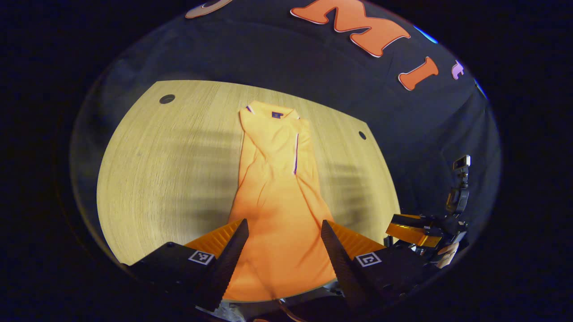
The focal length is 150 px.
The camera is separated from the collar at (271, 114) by 460 millimeters.
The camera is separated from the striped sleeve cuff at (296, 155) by 408 millimeters.
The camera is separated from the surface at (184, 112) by 331 millimeters.
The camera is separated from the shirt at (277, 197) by 325 millimeters.
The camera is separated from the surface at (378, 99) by 496 millimeters.
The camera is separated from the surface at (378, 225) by 414 millimeters.
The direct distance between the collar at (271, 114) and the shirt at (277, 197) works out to 314 millimeters.
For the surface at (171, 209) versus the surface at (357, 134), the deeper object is the surface at (357, 134).
